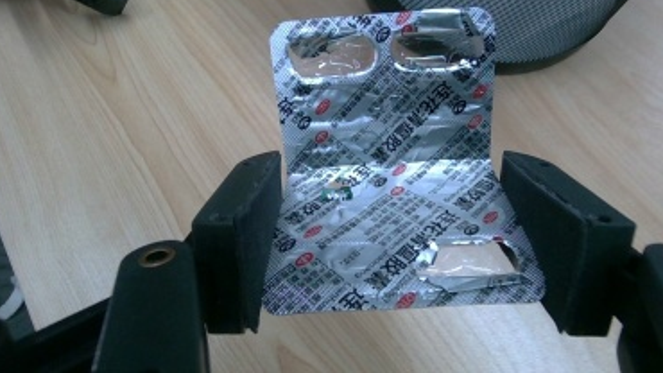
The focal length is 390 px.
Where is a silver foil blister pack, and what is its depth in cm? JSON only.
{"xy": [384, 158], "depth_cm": 11.2}
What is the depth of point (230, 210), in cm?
7.0
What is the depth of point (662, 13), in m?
0.280
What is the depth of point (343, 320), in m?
0.203
